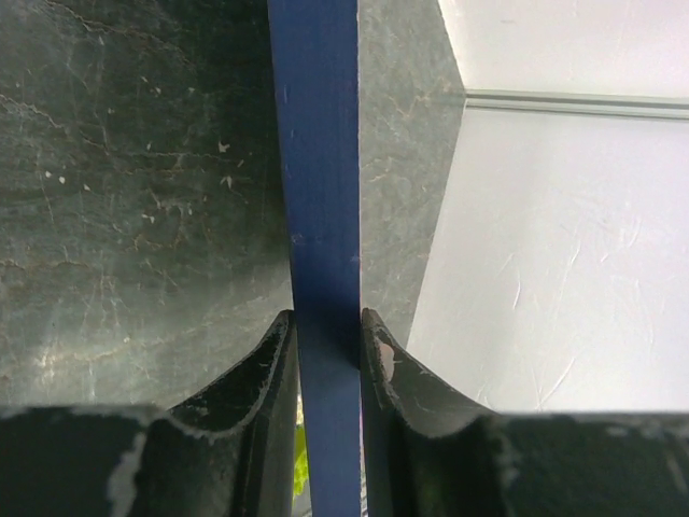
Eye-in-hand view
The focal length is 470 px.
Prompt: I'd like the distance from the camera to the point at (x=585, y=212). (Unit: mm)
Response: I'd say 819 mm.

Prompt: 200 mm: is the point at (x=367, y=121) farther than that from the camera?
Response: Yes

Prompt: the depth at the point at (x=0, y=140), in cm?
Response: Estimated at 19.6 cm.

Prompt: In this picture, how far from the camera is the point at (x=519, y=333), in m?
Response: It's roughly 0.820 m from the lens.

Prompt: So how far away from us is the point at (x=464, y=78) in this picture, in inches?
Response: Estimated at 34.4 in.

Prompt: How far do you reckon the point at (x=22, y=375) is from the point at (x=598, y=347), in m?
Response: About 0.804 m, straight-line.

